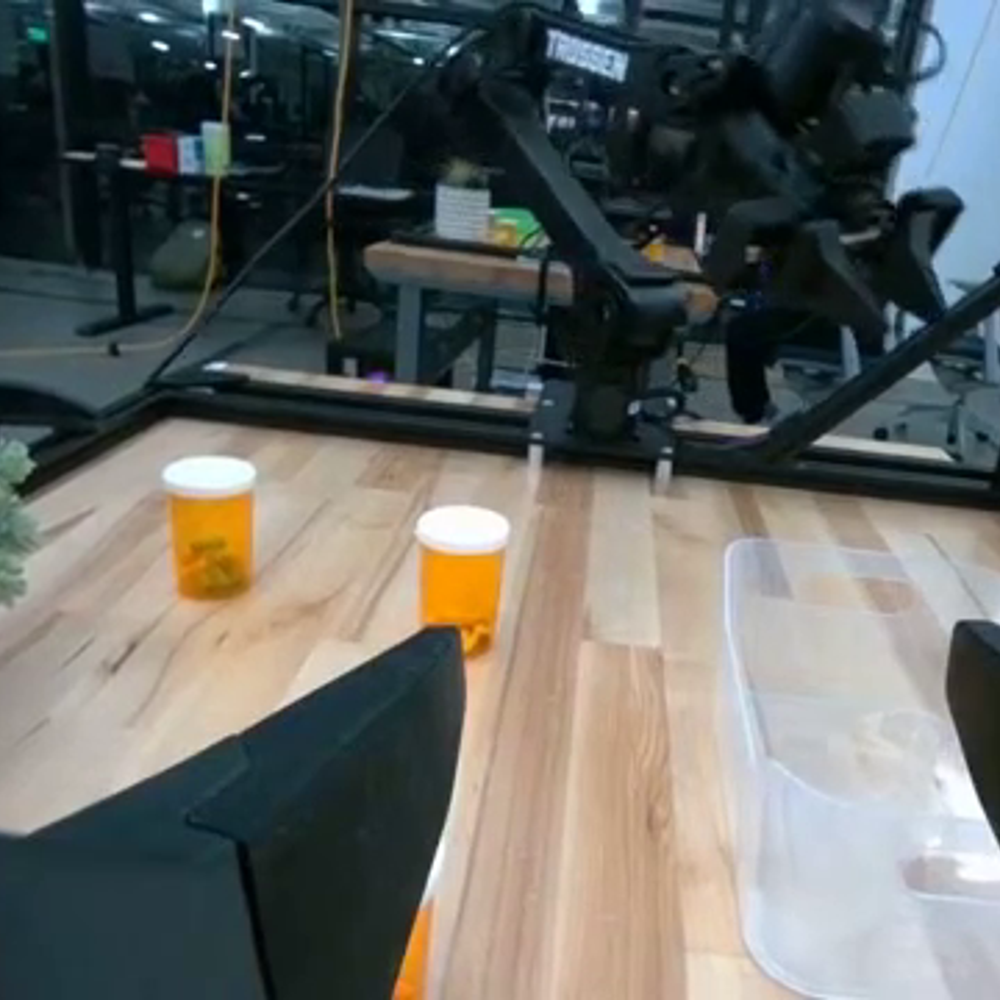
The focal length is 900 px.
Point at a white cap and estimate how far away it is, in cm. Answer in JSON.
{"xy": [456, 529], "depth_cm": 45.9}
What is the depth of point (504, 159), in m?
0.756
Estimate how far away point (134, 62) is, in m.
3.522
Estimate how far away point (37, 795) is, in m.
0.340
